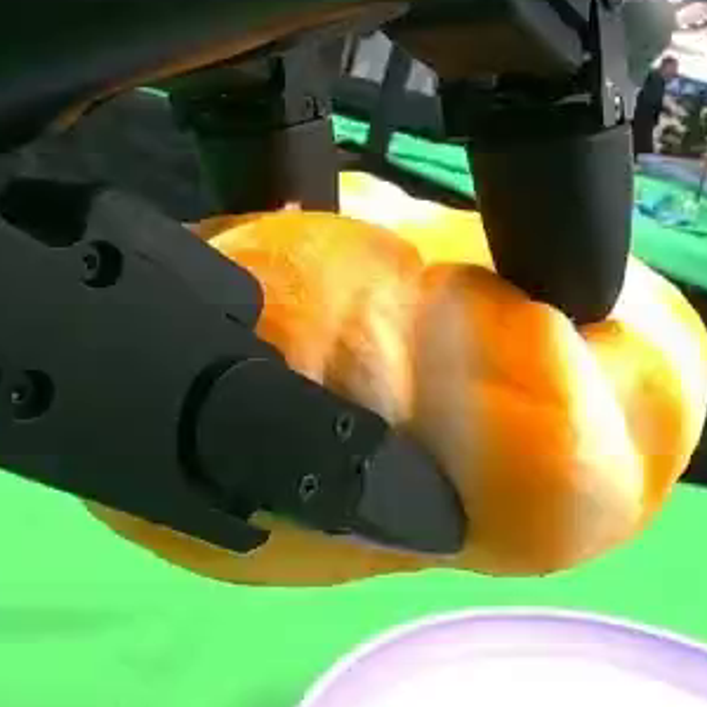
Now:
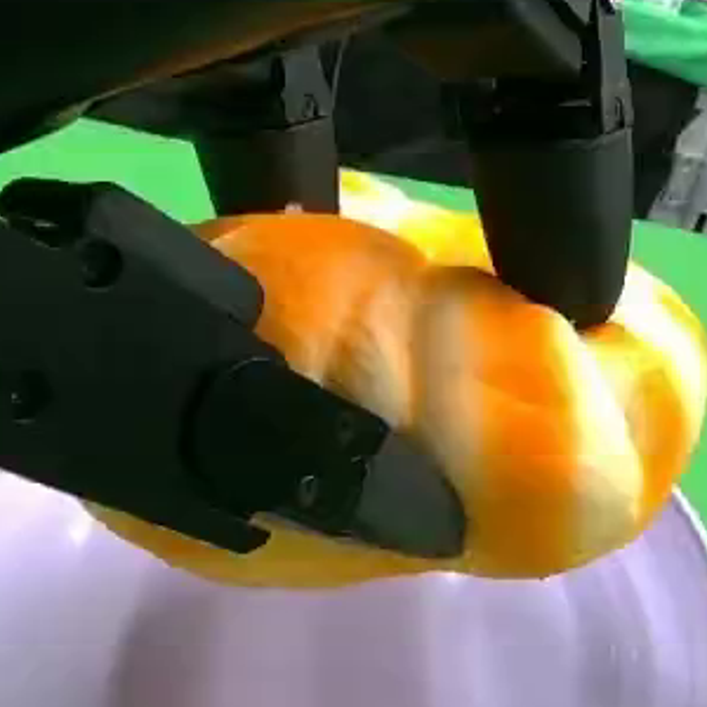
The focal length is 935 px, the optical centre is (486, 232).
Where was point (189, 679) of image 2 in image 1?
out of view
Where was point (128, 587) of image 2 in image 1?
out of view
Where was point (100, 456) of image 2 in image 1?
on the gripper
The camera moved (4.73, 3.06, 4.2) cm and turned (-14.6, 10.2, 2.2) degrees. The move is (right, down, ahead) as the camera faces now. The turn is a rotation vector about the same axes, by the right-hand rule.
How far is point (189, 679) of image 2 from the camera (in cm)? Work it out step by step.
In image 1: out of view, so can't triangulate
Estimated depth ≈ 17.6 cm
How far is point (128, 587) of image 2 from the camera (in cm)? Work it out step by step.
In image 1: out of view, so can't triangulate
Estimated depth ≈ 19.2 cm
